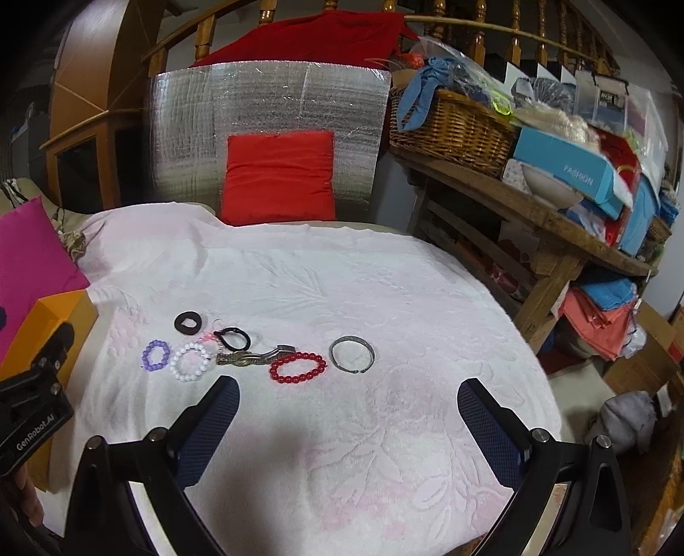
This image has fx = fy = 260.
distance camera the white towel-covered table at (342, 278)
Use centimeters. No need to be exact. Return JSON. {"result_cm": 52}
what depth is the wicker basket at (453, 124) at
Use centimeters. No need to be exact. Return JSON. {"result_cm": 56}
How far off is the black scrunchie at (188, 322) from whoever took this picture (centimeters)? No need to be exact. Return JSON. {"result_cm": 37}
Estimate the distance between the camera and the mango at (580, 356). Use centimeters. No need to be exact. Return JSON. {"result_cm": null}
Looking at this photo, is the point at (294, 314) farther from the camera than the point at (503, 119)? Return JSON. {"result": false}
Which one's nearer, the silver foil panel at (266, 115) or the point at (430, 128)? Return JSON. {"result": "point at (430, 128)"}
